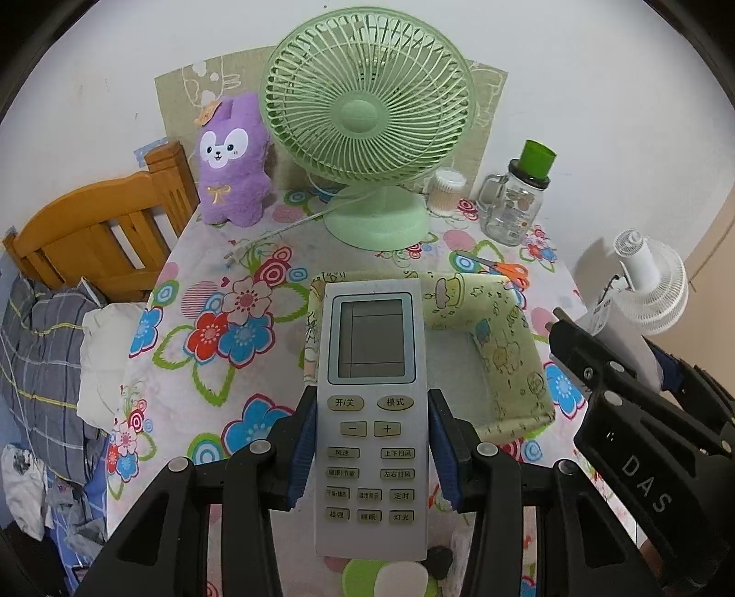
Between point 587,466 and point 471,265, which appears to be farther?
point 471,265

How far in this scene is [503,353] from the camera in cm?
26.3

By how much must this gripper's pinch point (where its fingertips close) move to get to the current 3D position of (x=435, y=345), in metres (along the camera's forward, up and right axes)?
(0.188, 0.007, 0.075)

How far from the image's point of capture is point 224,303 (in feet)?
1.109

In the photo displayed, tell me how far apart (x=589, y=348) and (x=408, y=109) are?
233 mm

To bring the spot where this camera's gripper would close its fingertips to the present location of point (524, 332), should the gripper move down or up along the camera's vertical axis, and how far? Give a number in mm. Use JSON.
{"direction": "up", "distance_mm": 25}

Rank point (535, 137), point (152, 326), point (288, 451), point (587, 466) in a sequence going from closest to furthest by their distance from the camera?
point (288, 451)
point (587, 466)
point (152, 326)
point (535, 137)

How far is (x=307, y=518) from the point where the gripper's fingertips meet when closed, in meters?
0.185

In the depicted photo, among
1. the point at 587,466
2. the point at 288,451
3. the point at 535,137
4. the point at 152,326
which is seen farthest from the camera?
the point at 535,137

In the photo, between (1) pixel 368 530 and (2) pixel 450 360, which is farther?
(2) pixel 450 360

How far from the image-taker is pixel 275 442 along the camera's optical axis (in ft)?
0.256

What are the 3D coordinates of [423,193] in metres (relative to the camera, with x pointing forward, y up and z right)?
(0.491, 0.242, 0.099)

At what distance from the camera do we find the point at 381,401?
0.339ft

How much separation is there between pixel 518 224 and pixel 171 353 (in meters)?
0.544

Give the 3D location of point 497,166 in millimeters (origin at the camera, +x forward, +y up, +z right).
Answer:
(457, 307, 251)

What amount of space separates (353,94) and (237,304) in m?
0.281

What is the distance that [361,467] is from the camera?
0.308ft

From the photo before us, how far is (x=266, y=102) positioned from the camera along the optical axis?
0.210 m

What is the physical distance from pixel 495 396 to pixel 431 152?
0.264m

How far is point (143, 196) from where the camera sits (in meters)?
0.390

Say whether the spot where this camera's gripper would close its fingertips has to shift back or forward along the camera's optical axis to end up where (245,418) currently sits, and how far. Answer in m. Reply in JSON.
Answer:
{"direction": "forward", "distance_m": 0.133}

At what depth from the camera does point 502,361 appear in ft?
0.867

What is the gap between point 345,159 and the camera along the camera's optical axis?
256mm

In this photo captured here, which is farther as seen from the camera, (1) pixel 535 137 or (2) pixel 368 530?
(1) pixel 535 137

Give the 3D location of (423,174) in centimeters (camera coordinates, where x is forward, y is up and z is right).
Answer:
(29.0, 16.9, 6.1)

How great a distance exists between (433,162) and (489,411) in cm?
28.1

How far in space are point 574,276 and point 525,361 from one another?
763 millimetres
